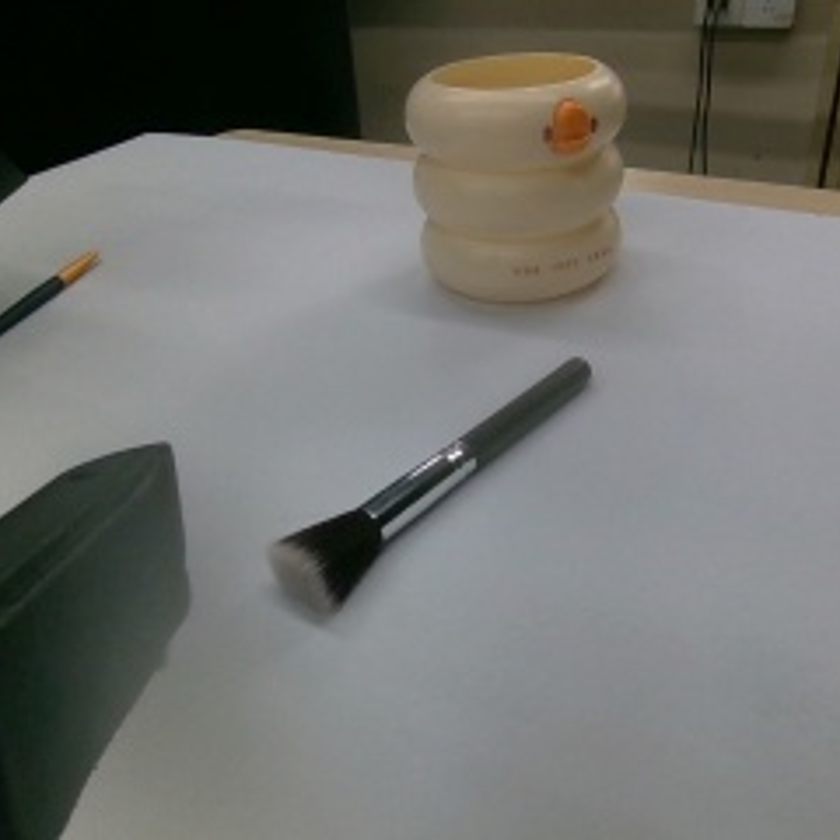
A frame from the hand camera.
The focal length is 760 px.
How far would I have to move to get from the thin brush at (5, 323) to the holder at (519, 173) in a straight line?
The thin brush at (5, 323) and the holder sit about 275 mm from each other.
Please work out how wide the holder is.
The width of the holder is 96 mm.
Say which is nearer to the lens: the makeup brush at (442, 481) or the holder.
Comparing the makeup brush at (442, 481) with the holder, the nearer to the camera is the makeup brush.
Work out how far the thin brush at (5, 323) is from the camera's viewpoint.
Looking through the camera, the thin brush at (5, 323) is about 390 mm away.
